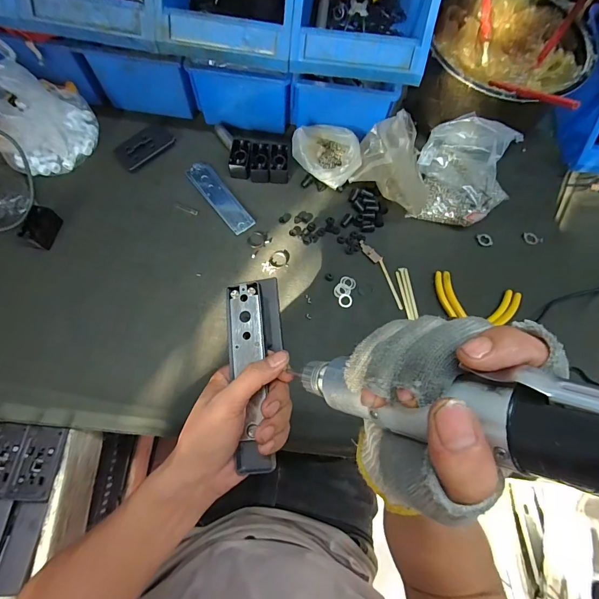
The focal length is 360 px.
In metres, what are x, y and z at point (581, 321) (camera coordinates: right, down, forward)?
(0.390, 0.030, 0.501)

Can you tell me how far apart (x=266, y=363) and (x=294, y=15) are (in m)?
0.370

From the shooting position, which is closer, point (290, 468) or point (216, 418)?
point (216, 418)

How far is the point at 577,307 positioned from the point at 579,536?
1.089ft

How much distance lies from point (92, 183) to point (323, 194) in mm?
357

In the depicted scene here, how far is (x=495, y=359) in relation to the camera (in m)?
0.150

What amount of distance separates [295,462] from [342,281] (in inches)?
10.69

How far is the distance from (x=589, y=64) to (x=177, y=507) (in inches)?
28.56

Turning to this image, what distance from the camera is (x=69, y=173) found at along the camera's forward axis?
1.818 feet

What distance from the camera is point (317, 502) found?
52.3 centimetres

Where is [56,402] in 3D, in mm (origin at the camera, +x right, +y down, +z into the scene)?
(-306, 129, 454)

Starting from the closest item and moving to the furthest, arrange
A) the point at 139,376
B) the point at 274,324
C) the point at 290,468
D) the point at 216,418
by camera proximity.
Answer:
the point at 216,418
the point at 274,324
the point at 139,376
the point at 290,468

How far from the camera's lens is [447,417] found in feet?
0.488

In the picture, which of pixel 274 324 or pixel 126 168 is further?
pixel 126 168

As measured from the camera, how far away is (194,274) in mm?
513

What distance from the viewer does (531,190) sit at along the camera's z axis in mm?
581

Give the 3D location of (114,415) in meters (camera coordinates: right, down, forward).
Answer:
(-0.233, 0.145, 0.454)

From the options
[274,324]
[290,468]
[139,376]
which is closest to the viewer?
[274,324]

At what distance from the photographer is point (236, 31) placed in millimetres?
396

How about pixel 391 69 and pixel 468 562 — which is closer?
pixel 468 562

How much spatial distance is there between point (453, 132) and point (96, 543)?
0.590 meters

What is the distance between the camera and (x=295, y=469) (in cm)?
52.7

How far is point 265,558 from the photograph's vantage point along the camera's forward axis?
0.422 m
